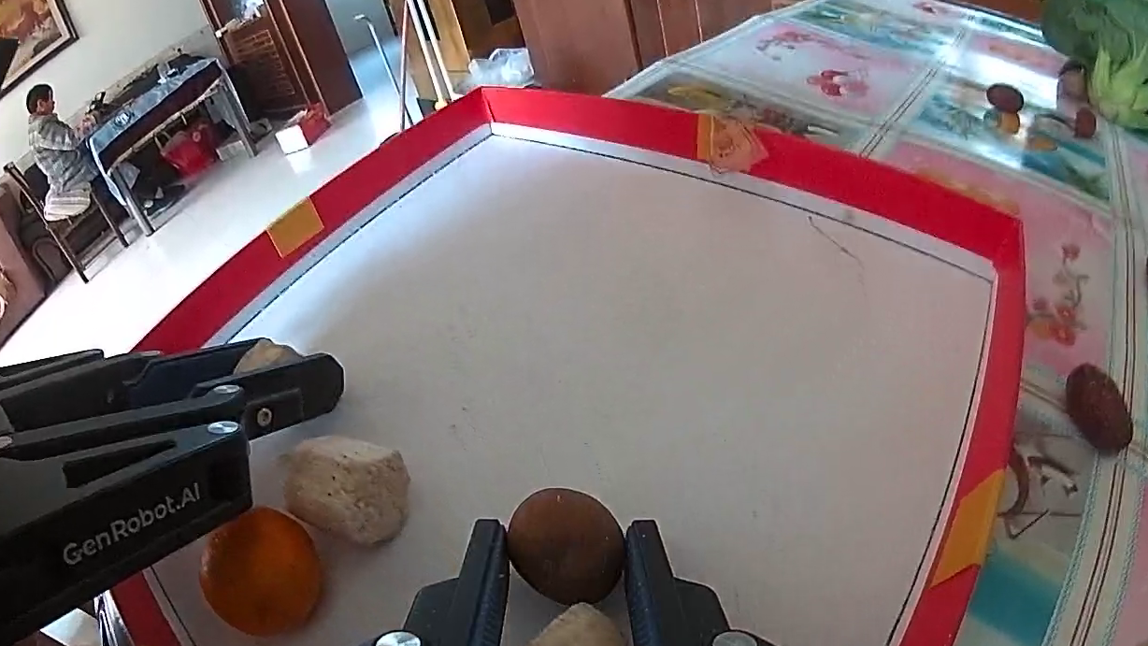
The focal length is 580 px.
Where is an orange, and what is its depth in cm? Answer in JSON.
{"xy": [262, 567], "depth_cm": 11.4}
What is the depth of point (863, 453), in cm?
13.6
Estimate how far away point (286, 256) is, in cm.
22.5
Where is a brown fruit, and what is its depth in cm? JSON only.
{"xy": [563, 533], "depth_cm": 11.4}
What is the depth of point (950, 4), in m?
0.403
